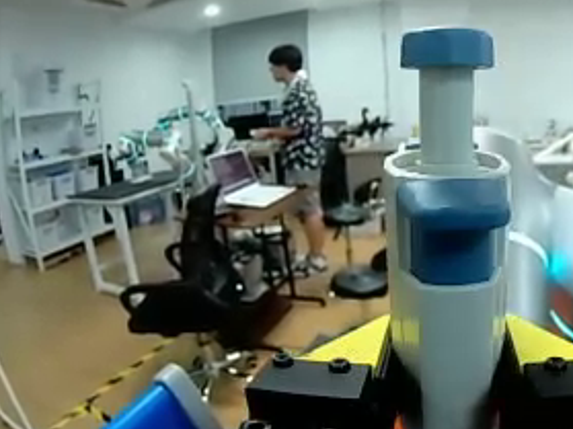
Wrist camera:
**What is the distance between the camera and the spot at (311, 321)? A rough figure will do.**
Approx. 8 ft

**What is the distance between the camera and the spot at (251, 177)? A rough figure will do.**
Approx. 8 ft

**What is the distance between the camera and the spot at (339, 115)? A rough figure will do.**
Approx. 18 ft

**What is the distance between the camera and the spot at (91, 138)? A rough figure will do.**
Approx. 15 ft

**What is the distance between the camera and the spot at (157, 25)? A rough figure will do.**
Approx. 18 ft

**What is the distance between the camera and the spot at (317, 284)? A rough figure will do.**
Approx. 10 ft

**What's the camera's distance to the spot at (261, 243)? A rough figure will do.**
Approx. 9 ft

